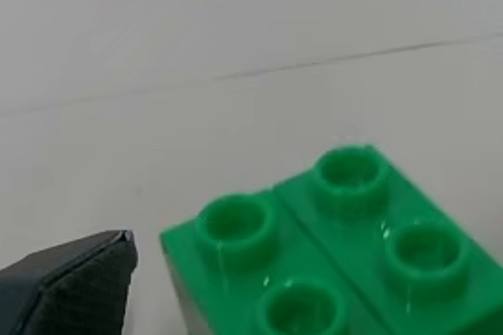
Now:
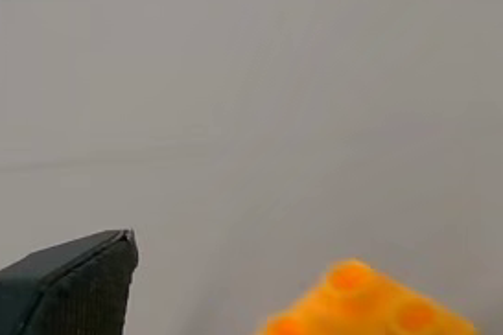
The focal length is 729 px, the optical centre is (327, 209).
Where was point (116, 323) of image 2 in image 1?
on the gripper
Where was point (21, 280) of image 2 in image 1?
on the gripper
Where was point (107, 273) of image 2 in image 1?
on the gripper
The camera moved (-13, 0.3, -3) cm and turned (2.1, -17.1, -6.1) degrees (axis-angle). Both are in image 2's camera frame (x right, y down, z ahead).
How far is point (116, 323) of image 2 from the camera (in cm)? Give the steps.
In image 1: it moves with the camera, so can't triangulate
Depth: about 9.4 cm
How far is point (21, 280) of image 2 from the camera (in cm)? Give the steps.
In image 1: it moves with the camera, so can't triangulate
Depth: about 7.5 cm
